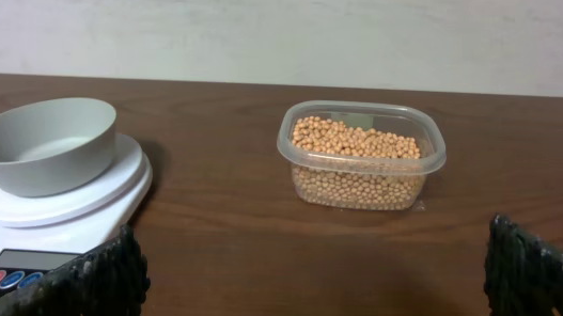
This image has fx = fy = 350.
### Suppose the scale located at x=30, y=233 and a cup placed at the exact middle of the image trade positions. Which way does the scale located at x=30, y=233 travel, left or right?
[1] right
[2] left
[1] right

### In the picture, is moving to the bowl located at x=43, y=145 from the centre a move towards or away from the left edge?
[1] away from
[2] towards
[2] towards

